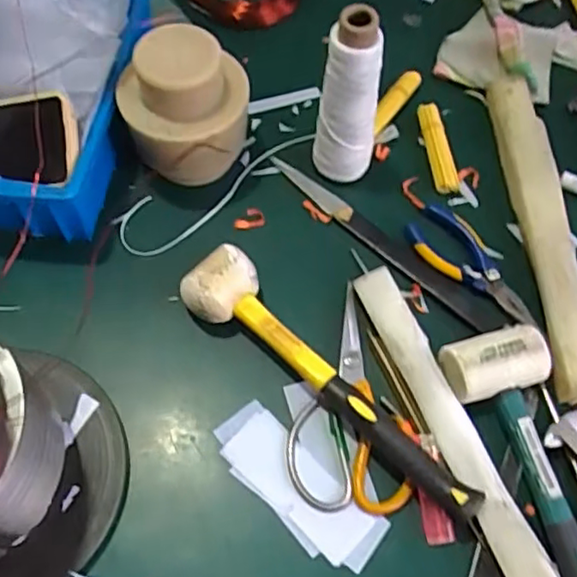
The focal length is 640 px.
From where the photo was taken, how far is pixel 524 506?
0.485 m

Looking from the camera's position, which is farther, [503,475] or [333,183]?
[333,183]

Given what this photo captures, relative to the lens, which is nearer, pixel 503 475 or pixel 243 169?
pixel 503 475

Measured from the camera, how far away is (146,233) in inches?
23.46

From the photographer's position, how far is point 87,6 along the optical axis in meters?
0.510

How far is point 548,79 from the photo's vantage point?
69.4 centimetres

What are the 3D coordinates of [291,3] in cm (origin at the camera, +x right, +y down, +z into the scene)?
(0.3, -32.9, 74.2)

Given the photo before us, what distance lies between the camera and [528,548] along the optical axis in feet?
1.469

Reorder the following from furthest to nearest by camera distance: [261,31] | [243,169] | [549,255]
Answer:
[261,31] > [243,169] > [549,255]

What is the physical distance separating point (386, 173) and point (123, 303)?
0.280 metres

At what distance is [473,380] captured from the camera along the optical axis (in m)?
0.491

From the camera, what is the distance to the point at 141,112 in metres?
0.553

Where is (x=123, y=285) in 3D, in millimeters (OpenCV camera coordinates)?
(-148, -3, 575)

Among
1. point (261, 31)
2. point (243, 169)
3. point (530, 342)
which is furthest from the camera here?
point (261, 31)

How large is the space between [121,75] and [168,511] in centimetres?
36.4

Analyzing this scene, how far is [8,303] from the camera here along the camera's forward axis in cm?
55.8

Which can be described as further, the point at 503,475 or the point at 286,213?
the point at 286,213

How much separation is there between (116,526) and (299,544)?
0.445 feet

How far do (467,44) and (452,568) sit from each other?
1.743 feet

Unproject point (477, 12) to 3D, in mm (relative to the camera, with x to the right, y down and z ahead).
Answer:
(215, -313, 732)

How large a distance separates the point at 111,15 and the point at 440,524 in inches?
19.40

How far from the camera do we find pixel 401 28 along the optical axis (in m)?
0.716
